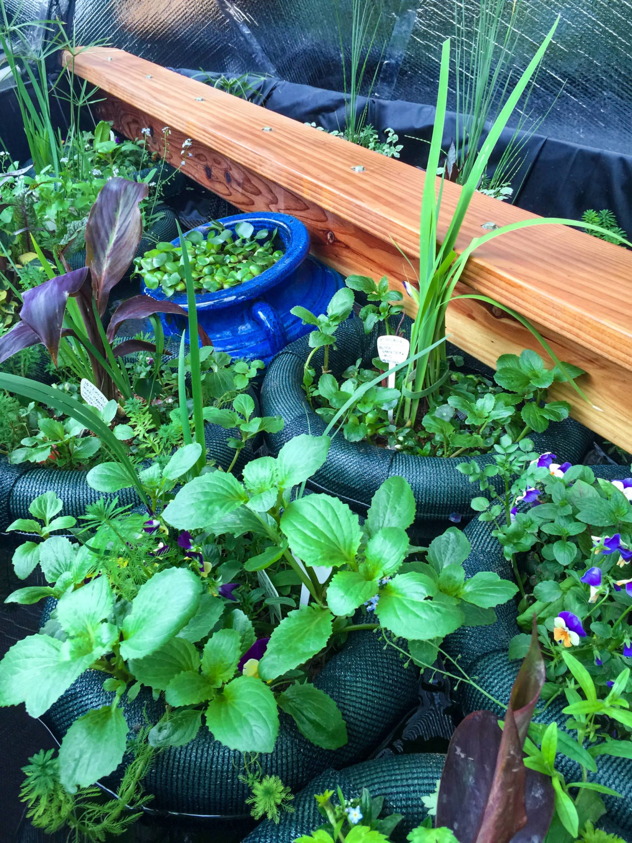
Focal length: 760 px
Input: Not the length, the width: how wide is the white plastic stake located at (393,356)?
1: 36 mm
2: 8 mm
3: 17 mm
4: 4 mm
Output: 1
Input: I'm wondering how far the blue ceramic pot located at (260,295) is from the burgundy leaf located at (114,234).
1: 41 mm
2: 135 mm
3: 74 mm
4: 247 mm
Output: 4
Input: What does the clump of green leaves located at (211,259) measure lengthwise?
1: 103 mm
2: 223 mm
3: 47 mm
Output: 2
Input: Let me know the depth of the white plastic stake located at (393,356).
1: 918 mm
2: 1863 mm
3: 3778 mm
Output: 1
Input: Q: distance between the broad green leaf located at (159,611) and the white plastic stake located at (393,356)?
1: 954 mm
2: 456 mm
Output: 2
